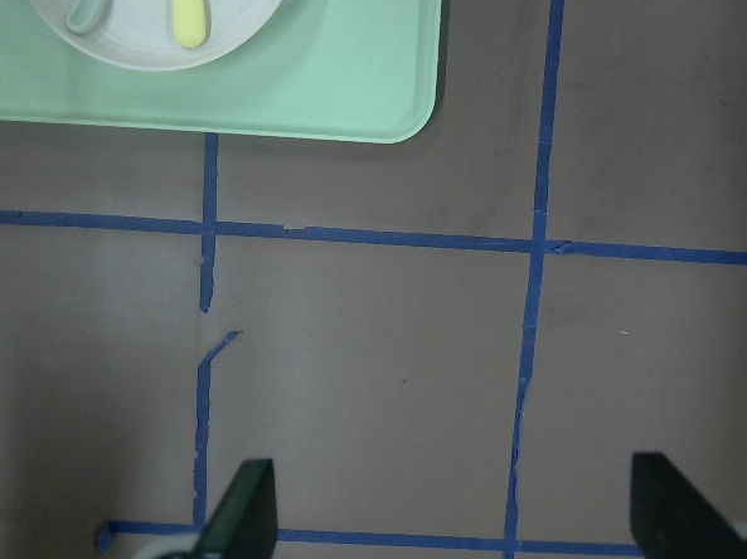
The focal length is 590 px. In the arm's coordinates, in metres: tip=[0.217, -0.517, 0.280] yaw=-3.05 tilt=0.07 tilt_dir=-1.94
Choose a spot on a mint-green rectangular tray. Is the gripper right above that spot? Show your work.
Mint-green rectangular tray: pixel (340, 67)
Spot straight below the gripper: (414, 321)
Gap right in the picture ≈ -0.047 m
Gap up in the picture ≈ 0.185 m
Picture right, in the arm's axes = (cos(yaw), sin(yaw)) = (cos(-3.05), sin(-3.05)) = (-0.996, -0.091)
Picture up, in the arm's axes = (-sin(yaw), cos(yaw)) = (0.091, -0.996)
Move = gap right * picture right + gap up * picture up = -0.047 * (-0.996, -0.091) + 0.185 * (0.091, -0.996) = (0.064, -0.180) m
Goal = tip + move = (0.217, -0.517) + (0.064, -0.180) = (0.281, -0.697) m
Distance to move = sqrt(0.064^2 + (-0.180)^2) = 0.191 m
Lined up (within 0.02 m)? 0.191 >= 0.02, so no
